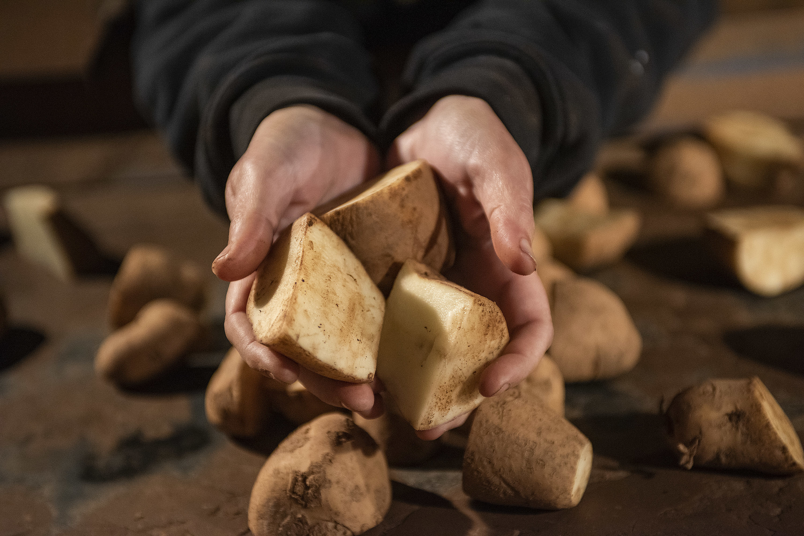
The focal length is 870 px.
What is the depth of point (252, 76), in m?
0.557
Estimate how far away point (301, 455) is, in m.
0.405
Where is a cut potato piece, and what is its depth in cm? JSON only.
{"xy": [317, 303], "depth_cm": 38.2}
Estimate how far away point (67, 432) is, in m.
0.520
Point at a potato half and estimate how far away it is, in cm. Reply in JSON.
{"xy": [436, 346], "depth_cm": 39.3}
